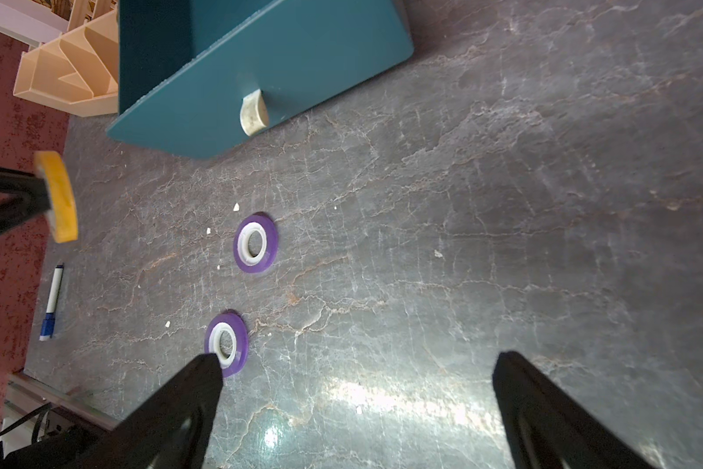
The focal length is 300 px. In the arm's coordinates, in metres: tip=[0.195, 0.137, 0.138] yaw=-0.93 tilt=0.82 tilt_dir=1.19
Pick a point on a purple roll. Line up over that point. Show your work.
Purple roll: pixel (256, 223)
Where the gripper would land: (445, 318)
Offset right in the picture ≈ -0.177 m
Offset up in the picture ≈ 0.072 m
Picture right, in the arm's axes = (cos(yaw), sin(yaw)) = (cos(-0.93), sin(-0.93)) = (0.598, -0.802)
Picture up, in the arm's axes = (-sin(yaw), cos(yaw)) = (0.802, 0.598)
Move = offset right · picture right + offset up · picture up = -0.177 · (0.598, -0.802) + 0.072 · (0.802, 0.598) = (-0.048, 0.185) m
Target = tip + move = (0.195, 0.137) + (-0.048, 0.185) = (0.147, 0.322) m
Length of the move = √((-0.048)² + 0.185²) = 0.191 m
Lined up already (within 0.02 m)? 0.191 ≥ 0.02, so no
